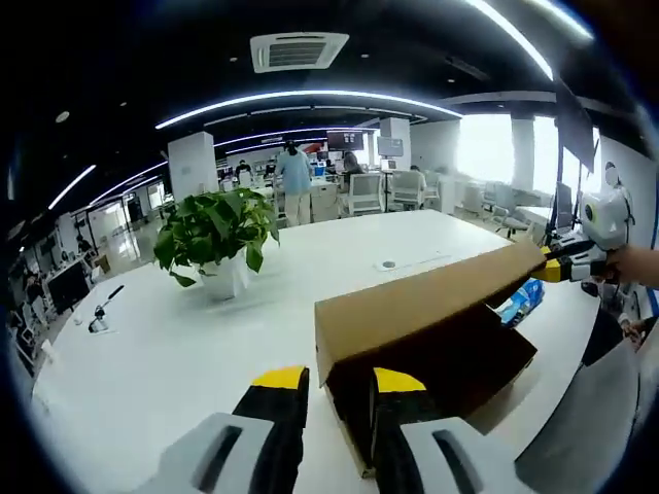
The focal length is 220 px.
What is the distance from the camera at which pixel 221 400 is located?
0.894ft

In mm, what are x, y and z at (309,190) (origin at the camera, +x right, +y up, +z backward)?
(-399, 1021, -2747)

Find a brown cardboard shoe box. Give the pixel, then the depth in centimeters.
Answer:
(454,365), 29.7 centimeters

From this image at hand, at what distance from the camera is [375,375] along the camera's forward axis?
9.6 centimetres

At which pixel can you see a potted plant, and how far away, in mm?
[217, 242], 434 mm

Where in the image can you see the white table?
[154,350]

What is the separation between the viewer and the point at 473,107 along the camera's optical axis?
320.2cm

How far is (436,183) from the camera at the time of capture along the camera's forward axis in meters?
3.48

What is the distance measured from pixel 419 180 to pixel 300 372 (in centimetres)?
344.9

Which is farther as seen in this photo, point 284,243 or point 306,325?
point 284,243

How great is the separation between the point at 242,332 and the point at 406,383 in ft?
1.41

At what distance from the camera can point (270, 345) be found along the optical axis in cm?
39.4

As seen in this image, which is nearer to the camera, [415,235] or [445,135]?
[415,235]

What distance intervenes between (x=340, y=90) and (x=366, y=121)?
2.70 meters

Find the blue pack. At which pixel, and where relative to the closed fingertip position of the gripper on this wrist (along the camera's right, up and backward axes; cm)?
(519, 303), offset (40.7, -2.9, -23.5)

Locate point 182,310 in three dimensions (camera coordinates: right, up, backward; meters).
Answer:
(-0.452, -0.123, -0.499)

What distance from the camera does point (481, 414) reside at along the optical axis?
0.707 ft

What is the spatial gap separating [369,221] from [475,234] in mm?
538

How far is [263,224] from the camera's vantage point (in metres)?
0.55

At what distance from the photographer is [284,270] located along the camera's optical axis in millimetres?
676

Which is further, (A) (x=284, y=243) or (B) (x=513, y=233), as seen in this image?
(B) (x=513, y=233)
